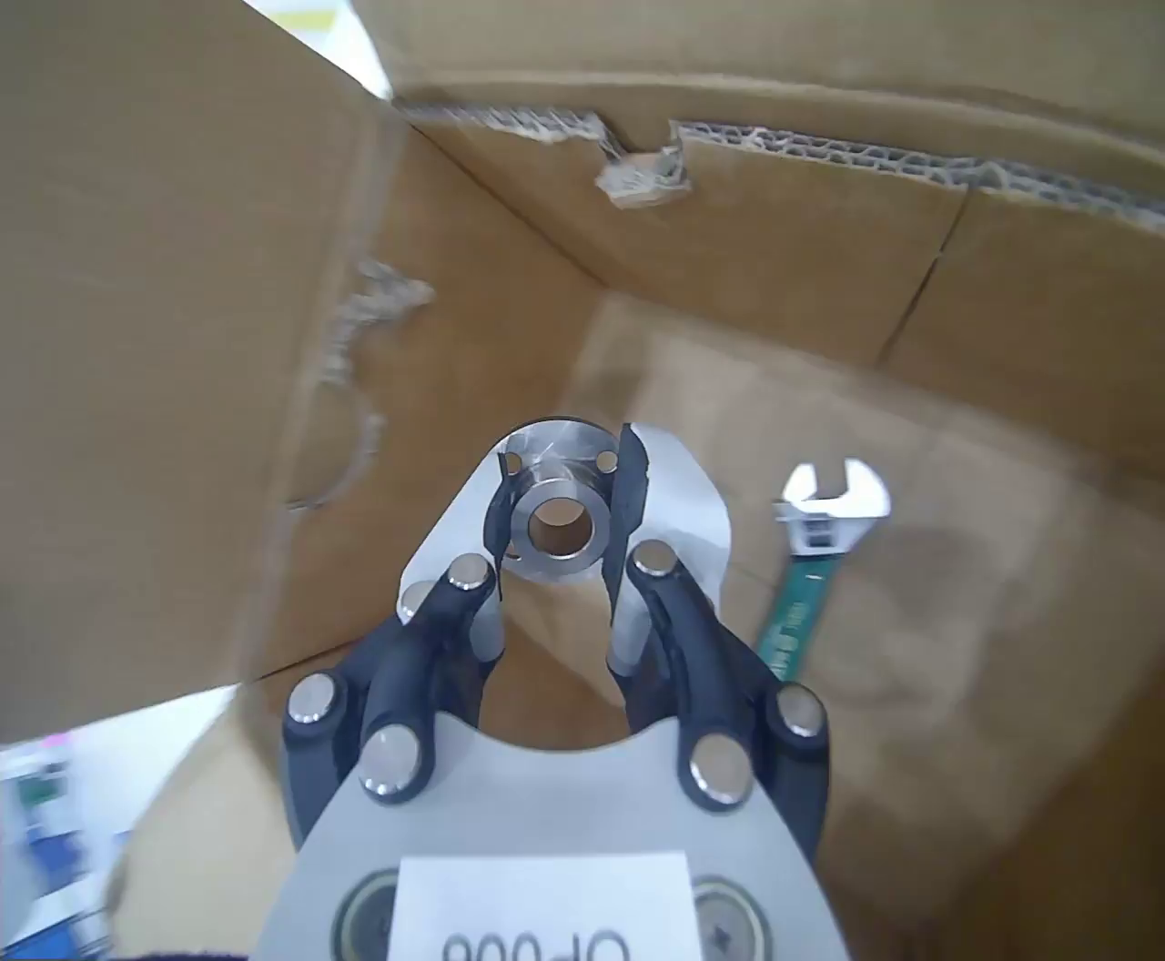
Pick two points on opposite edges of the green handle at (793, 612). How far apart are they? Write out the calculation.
Actual size ≈ 1.9 cm
Edges: (774, 606), (815, 620)
Size in pixels = sqrt((815 - 774)^2 + (620 - 606)^2) = 43 px
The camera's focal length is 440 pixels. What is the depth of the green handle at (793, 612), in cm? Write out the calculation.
Depth = focal length * actual size / size in pixels = 440 * 1.9 / 43 = 19.4 cm
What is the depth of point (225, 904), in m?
0.125
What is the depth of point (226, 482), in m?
0.127
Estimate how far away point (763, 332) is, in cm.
20.1
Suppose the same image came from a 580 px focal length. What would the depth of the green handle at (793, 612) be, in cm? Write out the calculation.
Depth = focal length * actual size / size in pixels = 580 * 1.9 / 43 = 25.6 cm
